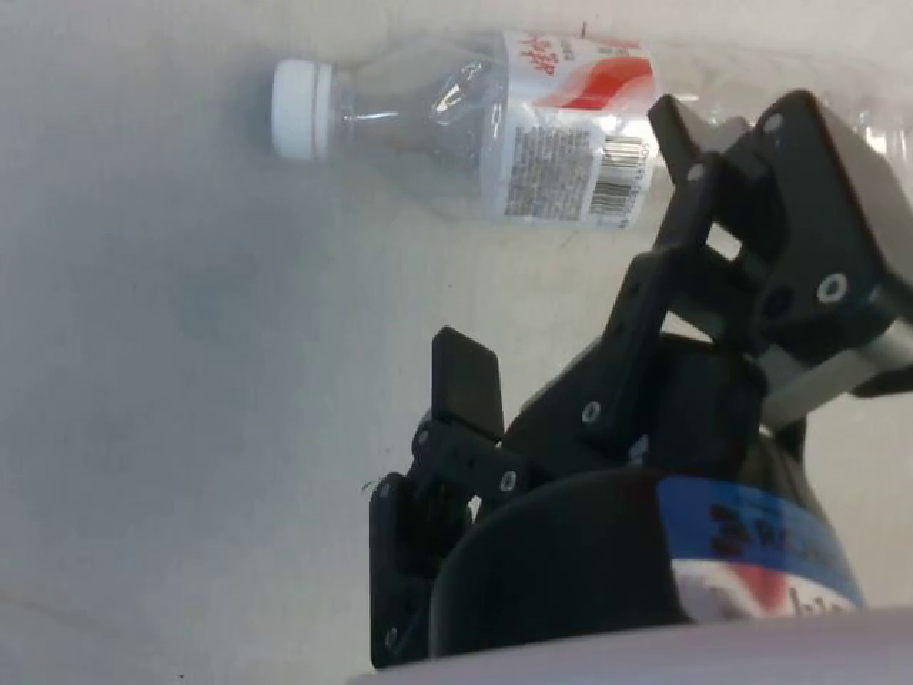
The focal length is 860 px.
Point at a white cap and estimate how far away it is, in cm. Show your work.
Pixel: (303, 84)
Edges: (299, 159), (303, 60)
Size in the image = √((303 − 299)² + (159 − 60)²) = 99 px
True size ≈ 3.1 cm
Depth = focal length × true size / size in the image = 860 × 3.1 / 99 = 26.9 cm
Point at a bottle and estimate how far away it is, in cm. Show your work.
Pixel: (511, 124)
Edges: (586, 225), (599, 39)
Size in the image = √((599 − 586)² + (225 − 39)²) = 186 px
True size ≈ 6.0 cm
Depth = focal length × true size / size in the image = 860 × 6.0 / 186 = 27.7 cm
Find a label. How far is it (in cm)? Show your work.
Pixel: (578, 146)
Edges: (571, 221), (585, 41)
Size in the image = √((585 − 571)² + (221 − 41)²) = 181 px
True size ≈ 5.7 cm
Depth = focal length × true size / size in the image = 860 × 5.7 / 181 = 27.1 cm
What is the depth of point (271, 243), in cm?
35.8
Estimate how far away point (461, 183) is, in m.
0.35
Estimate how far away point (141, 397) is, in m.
0.41
